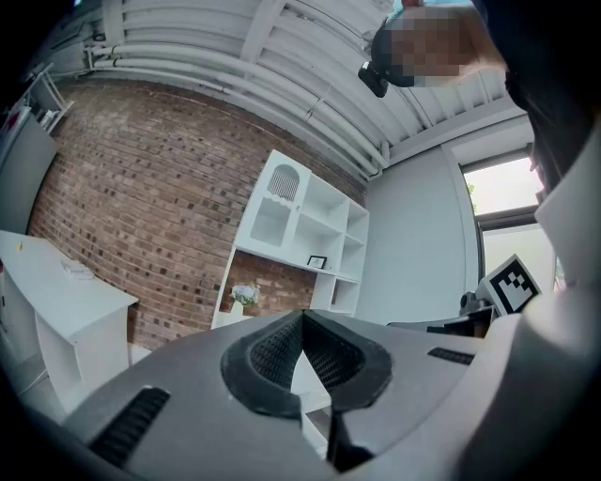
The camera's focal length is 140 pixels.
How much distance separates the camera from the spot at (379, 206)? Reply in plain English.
Estimated at 151.9cm.

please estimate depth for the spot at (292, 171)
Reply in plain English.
86.8cm from the camera.

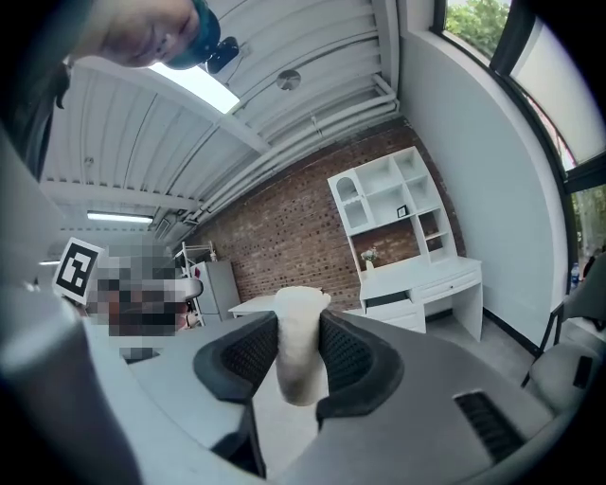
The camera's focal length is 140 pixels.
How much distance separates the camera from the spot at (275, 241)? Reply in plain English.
Estimated at 207.5cm.

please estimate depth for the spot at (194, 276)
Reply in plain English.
203.1cm from the camera.

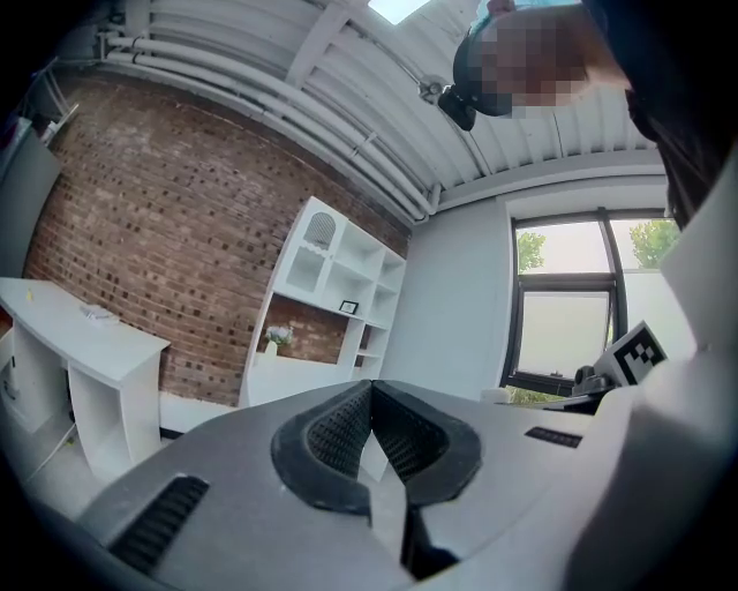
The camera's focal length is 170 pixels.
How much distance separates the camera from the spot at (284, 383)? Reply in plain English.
Estimated at 87.9cm.

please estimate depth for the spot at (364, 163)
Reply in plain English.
129.3cm from the camera.

